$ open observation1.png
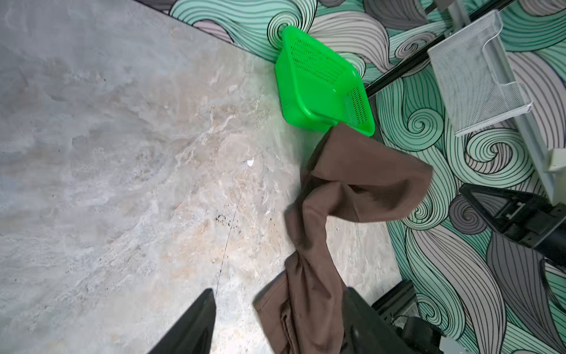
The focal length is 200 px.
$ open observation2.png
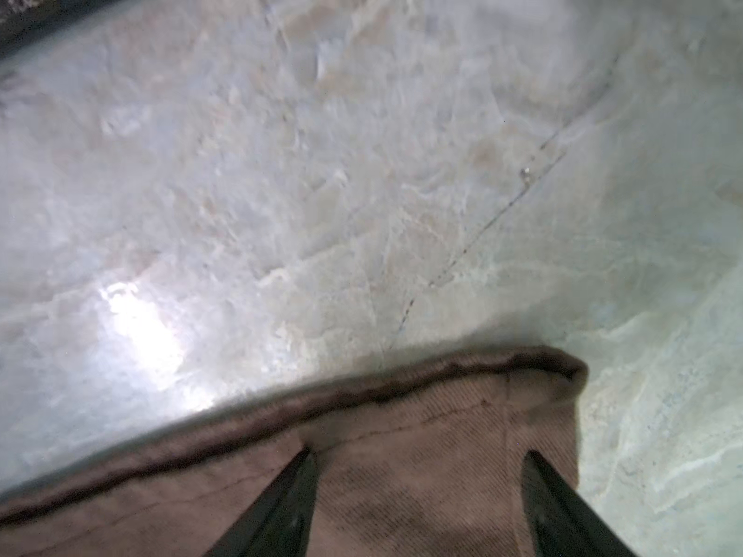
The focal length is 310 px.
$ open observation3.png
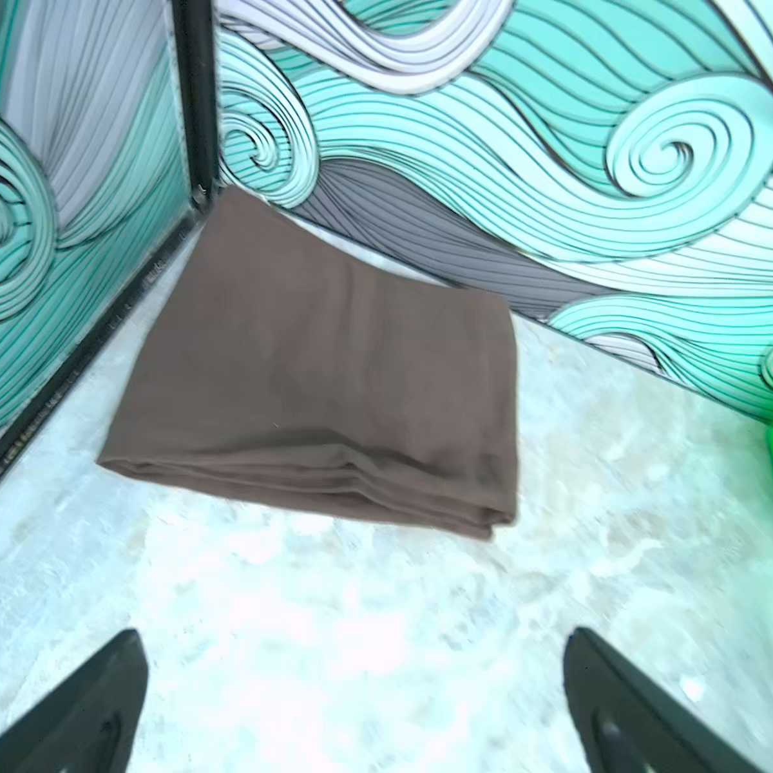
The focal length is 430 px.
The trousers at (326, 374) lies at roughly 37.0 cm from the camera.
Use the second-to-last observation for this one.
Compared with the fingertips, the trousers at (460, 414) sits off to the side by 1.5 cm right.
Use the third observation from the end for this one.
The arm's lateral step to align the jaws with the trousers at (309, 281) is 6.6 cm right.
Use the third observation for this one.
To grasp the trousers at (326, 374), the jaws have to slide left.
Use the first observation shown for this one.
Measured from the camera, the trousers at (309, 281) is 41.2 cm away.
